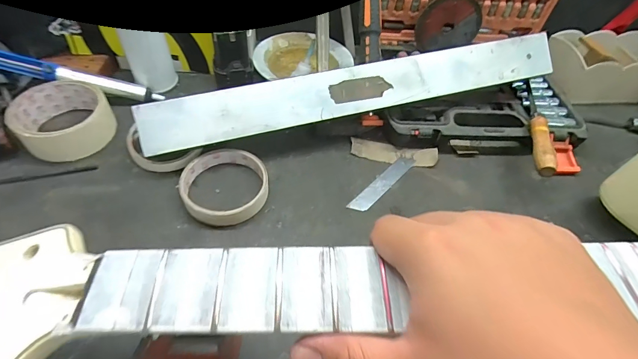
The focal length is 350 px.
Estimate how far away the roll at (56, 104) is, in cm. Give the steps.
Edges: (4, 121), (117, 121)
Real size ≈ 12.1 cm
Apparent size = 117 - 4 = 113 px
Distance from the camera = focal length · real size / apparent size = 350 · 12.1 / 113 = 37.5 cm
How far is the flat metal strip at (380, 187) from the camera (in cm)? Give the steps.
Edges: (354, 210), (409, 158)
Real size ≈ 8.2 cm
Apparent size = √((409 - 354)² + (210 - 158)²) = 76 px
Distance from the camera = focal length · real size / apparent size = 350 · 8.2 / 76 = 37.8 cm
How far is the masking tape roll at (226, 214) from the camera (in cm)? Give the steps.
Edges: (177, 187), (268, 187)
Real size ≈ 9.1 cm
Apparent size = 268 - 177 = 91 px
Distance from the camera = focal length · real size / apparent size = 350 · 9.1 / 91 = 35.0 cm
